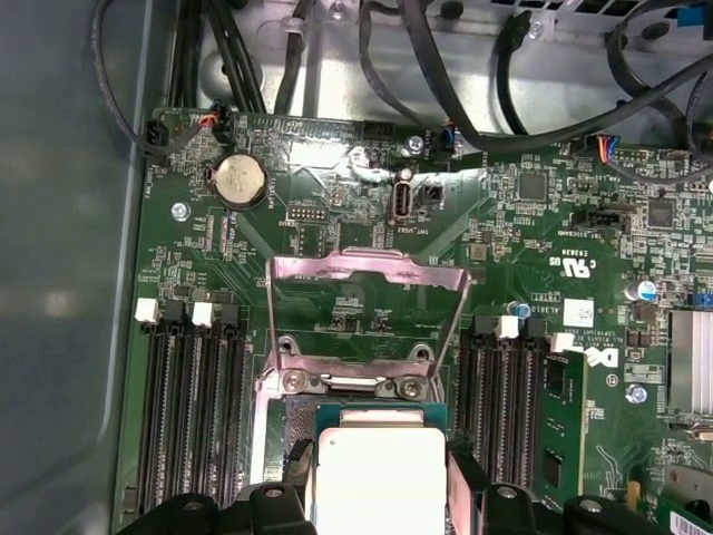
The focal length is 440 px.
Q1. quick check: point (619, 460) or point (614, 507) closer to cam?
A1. The nearer to the camera, of point (619, 460) and point (614, 507), is point (614, 507).

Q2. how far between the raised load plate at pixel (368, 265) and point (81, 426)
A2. The estimated distance from point (81, 426) to the raised load plate at pixel (368, 265) is 4.7 inches.

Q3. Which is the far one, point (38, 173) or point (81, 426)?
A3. Given point (38, 173) and point (81, 426), the farther one from the lens is point (81, 426).

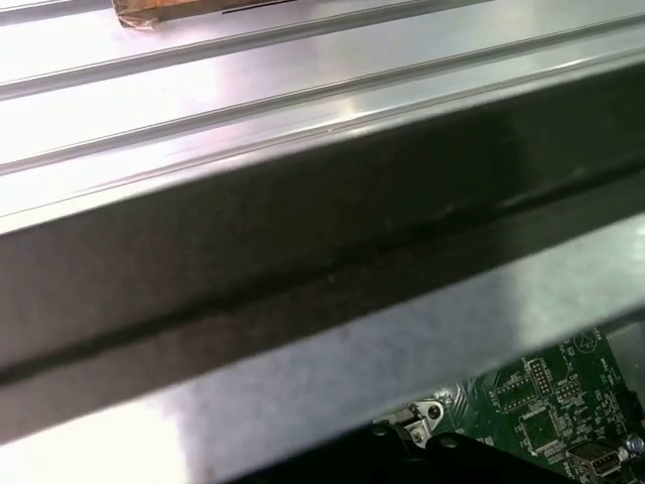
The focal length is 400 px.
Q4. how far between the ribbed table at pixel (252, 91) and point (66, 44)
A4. The estimated distance from point (66, 44) to the ribbed table at pixel (252, 91) is 3.7 inches.

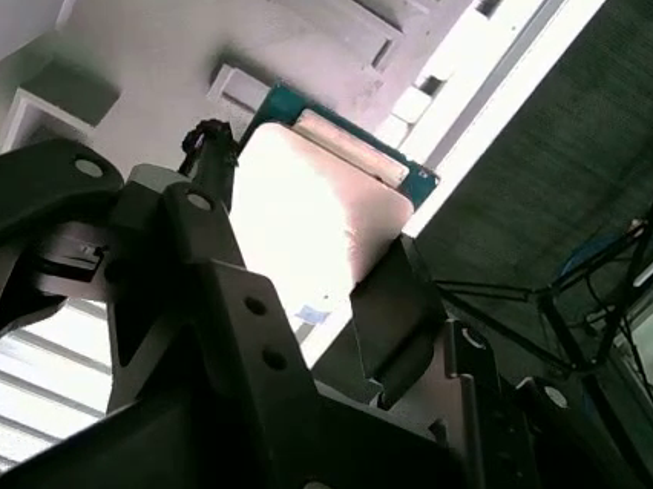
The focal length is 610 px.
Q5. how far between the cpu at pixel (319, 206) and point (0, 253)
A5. The estimated distance from point (0, 253) to the cpu at pixel (319, 206) is 3.0 inches.

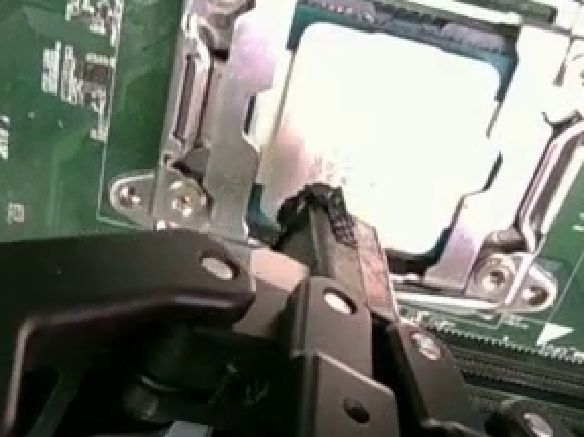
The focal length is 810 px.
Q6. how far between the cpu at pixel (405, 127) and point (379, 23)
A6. The estimated distance from point (379, 23) to the cpu at pixel (405, 127) is 0.8 inches.

